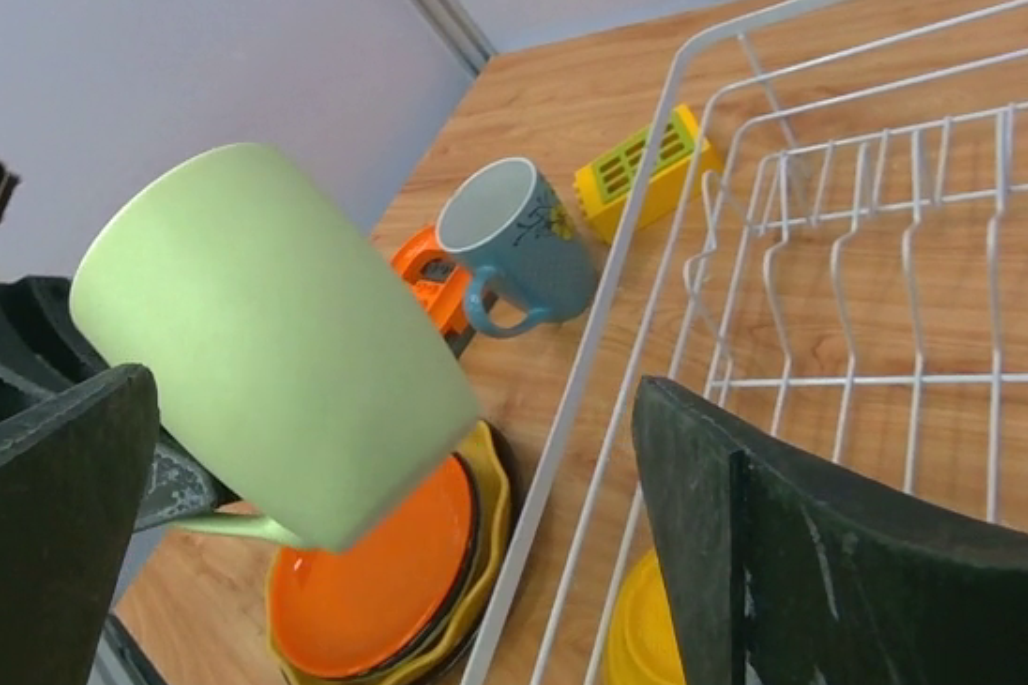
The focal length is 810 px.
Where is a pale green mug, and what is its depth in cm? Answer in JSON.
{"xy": [241, 293], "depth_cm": 20.5}
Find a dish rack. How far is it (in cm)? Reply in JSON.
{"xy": [948, 312], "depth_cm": 39.8}
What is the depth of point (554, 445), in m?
0.354
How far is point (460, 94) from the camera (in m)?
0.965
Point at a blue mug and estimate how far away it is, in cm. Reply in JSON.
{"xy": [505, 228], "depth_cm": 50.8}
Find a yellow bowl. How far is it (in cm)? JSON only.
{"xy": [644, 678], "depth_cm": 31.1}
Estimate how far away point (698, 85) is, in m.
0.649
